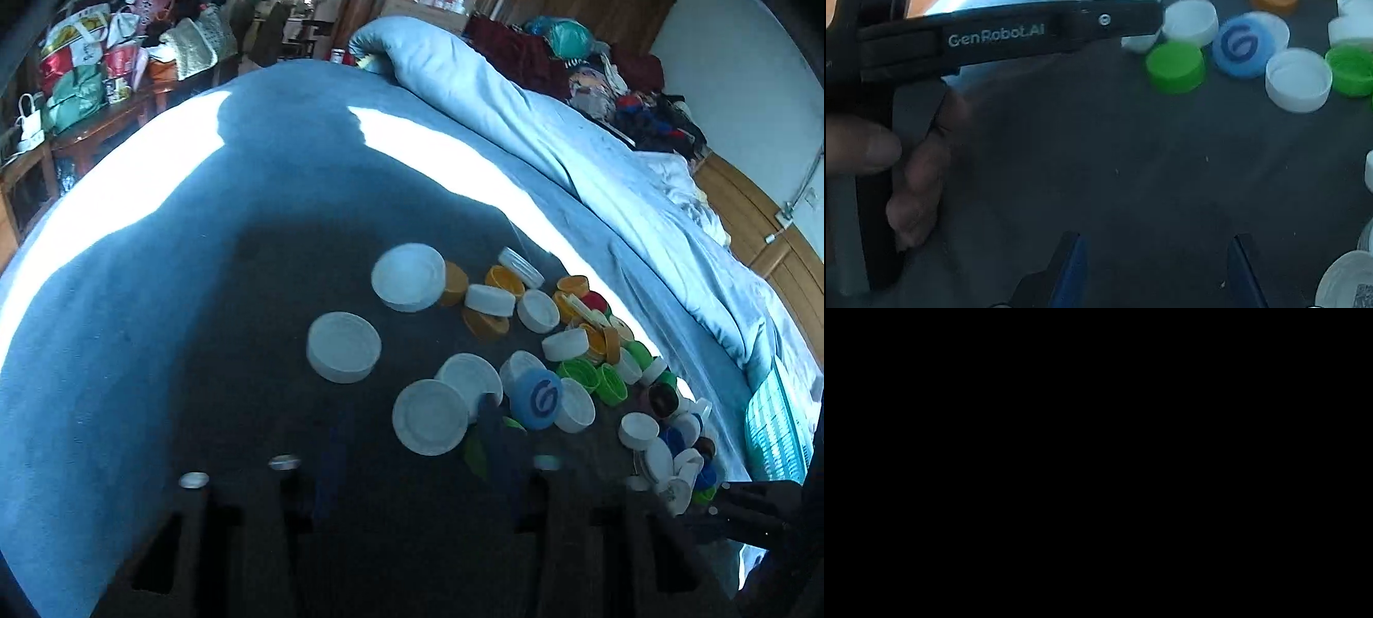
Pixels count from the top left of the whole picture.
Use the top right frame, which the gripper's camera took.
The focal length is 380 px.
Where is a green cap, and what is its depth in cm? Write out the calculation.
Position in the image: (1175, 65)
Edge pixels: (1147, 72), (1204, 61)
Size in the image = √((1204 − 1147)² + (72 − 61)²) = 58 px
Physical size ≈ 2.9 cm
Depth = focal length × physical size / size in the image = 380 × 2.9 / 58 = 19.0 cm
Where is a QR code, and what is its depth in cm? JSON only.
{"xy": [1360, 291], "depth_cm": 10.0}
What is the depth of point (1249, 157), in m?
0.16
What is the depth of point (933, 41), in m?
0.11
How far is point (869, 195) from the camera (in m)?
0.14
